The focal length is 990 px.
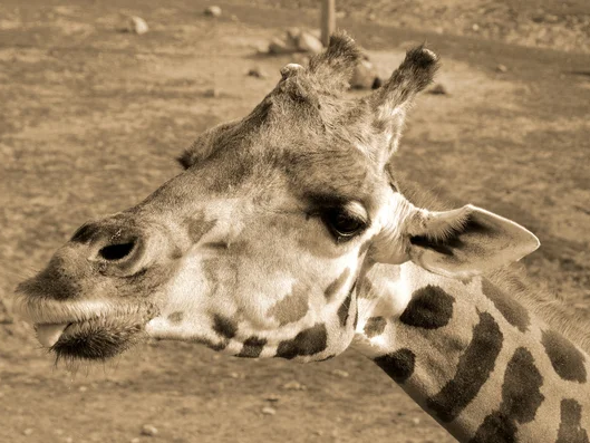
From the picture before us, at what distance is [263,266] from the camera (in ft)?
14.1

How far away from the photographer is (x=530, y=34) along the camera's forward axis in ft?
76.8

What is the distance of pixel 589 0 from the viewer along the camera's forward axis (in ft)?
81.7

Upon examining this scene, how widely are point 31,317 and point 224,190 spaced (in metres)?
0.98

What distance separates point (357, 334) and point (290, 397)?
3985mm

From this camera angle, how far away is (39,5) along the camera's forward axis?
2478 cm

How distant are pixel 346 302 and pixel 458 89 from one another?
1506cm

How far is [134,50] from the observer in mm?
20937

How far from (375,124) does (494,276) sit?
1.12 metres

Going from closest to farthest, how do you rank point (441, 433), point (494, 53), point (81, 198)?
point (441, 433) → point (81, 198) → point (494, 53)

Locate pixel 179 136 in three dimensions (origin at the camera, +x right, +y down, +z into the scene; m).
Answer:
(-1.81, -1.33, 15.45)

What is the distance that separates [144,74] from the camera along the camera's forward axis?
19192 mm

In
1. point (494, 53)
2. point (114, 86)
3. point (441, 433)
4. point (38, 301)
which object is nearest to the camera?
point (38, 301)

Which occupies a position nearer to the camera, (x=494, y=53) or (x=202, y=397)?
(x=202, y=397)

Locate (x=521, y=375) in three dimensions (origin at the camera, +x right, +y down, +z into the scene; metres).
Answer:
(1.07, 0.73, 4.68)

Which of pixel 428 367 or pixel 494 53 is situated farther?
pixel 494 53

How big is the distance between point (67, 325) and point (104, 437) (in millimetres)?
4174

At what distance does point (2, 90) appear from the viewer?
1747 centimetres

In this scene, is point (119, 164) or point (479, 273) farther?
point (119, 164)

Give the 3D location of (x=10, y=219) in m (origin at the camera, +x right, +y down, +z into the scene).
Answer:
(-3.40, -0.03, 11.80)

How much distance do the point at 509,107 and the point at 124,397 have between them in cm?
1137

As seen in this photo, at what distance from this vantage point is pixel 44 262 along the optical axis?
10.5m

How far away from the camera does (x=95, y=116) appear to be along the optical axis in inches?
644
